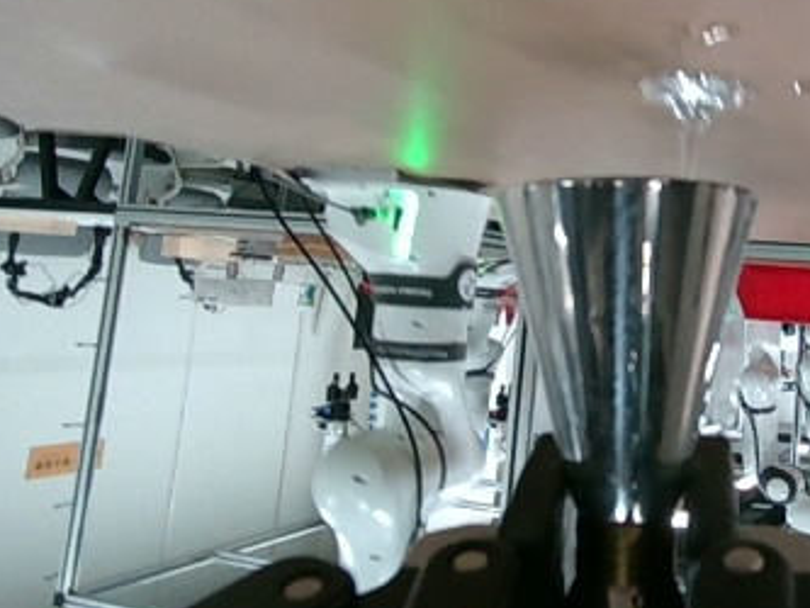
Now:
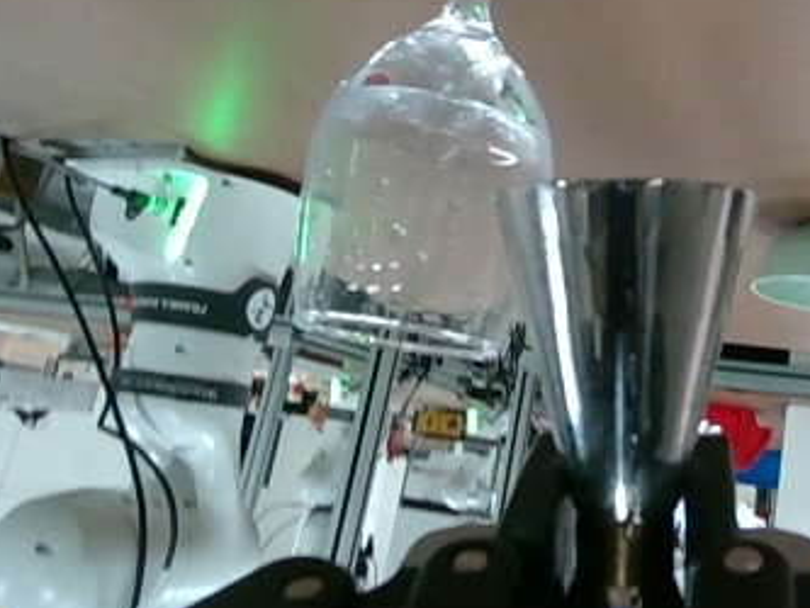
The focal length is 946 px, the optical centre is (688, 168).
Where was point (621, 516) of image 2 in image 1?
moved
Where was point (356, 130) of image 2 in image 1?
hidden
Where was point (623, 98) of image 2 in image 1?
[752, 160]
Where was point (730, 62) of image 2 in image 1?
out of view
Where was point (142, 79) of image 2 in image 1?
[382, 151]
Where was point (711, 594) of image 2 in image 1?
on the gripper
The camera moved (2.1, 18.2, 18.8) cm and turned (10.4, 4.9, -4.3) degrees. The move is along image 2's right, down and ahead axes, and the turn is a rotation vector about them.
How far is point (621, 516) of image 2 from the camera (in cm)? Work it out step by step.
Match in image 1: it moved, so can't triangulate
Depth ≈ 13.3 cm
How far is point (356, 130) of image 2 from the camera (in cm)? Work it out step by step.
Match in image 1: hidden, so can't triangulate
Depth ≈ 29.4 cm
